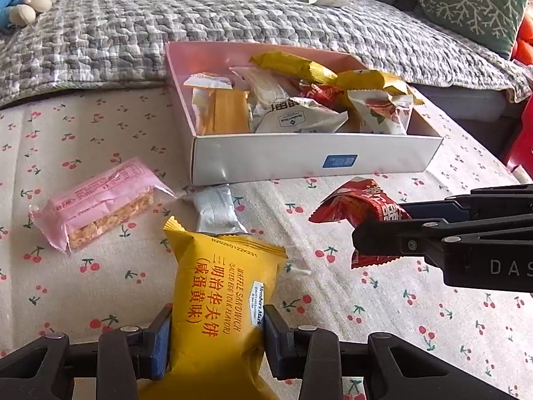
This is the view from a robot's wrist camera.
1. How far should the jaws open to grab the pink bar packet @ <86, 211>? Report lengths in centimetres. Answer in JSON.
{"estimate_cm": 3.9}
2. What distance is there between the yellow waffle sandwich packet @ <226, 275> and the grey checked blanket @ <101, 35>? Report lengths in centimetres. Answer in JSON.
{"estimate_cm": 37.7}
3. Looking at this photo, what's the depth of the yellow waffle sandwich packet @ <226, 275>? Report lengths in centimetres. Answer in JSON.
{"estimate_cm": 14.4}
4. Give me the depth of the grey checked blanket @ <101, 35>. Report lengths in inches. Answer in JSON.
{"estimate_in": 14.3}
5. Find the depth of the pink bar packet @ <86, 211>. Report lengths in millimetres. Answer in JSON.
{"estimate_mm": 211}
